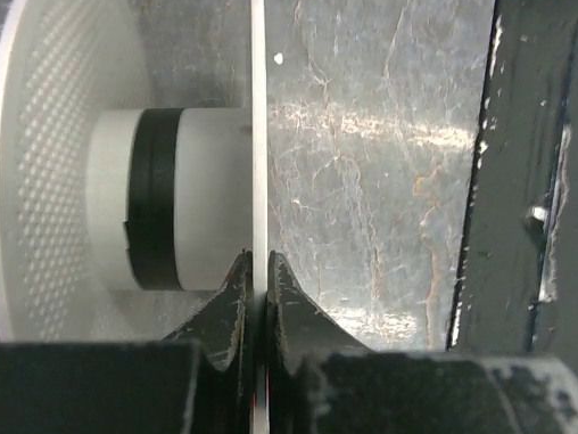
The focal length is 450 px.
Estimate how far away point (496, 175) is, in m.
0.323
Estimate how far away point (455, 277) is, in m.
0.323
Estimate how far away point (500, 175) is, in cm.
32.3
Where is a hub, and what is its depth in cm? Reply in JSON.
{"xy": [154, 212], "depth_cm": 16.3}
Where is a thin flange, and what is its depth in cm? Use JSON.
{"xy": [257, 137], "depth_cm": 10.6}
